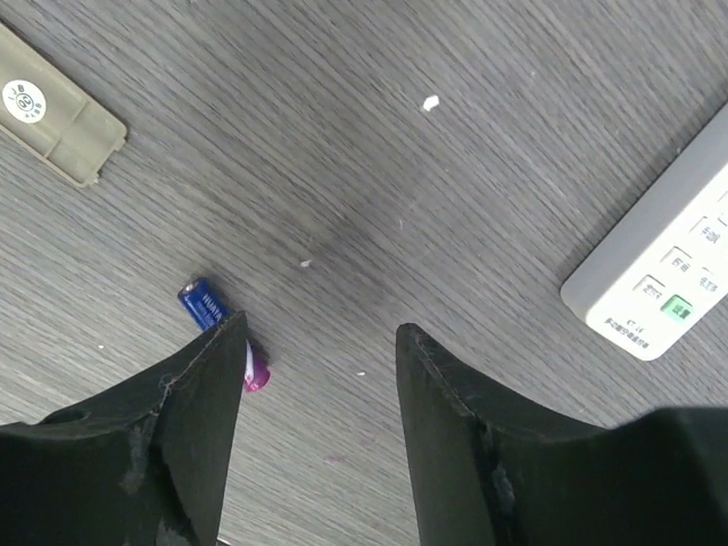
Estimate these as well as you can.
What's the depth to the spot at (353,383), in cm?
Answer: The depth is 18.5 cm.
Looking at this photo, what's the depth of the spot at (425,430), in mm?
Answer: The depth is 99 mm.
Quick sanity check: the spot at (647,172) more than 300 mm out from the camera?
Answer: No.
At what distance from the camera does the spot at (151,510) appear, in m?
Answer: I'd estimate 0.066 m.
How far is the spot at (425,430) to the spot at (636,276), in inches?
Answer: 3.8 in
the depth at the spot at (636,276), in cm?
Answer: 15.8 cm, roughly.
